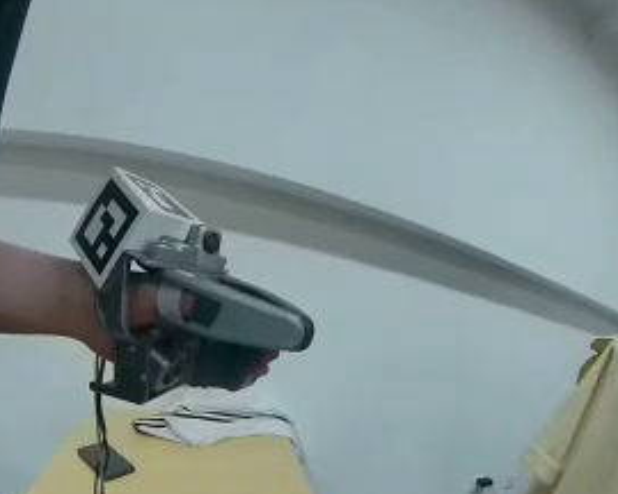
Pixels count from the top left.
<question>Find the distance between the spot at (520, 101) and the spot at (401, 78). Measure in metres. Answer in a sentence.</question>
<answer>A straight line from the spot at (520, 101) to the spot at (401, 78) would be 0.593 m long.</answer>
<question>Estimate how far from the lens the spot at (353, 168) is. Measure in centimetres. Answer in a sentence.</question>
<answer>The distance between the lens and the spot at (353, 168) is 123.9 cm.</answer>
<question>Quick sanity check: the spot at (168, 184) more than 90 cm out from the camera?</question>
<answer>Yes.</answer>
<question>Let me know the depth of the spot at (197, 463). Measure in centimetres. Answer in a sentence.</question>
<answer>Measured from the camera, the spot at (197, 463) is 79.1 cm away.</answer>
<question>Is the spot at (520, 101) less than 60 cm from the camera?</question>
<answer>No.</answer>
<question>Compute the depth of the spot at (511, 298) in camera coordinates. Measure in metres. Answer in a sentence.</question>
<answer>From the lens, the spot at (511, 298) is about 1.459 m away.</answer>
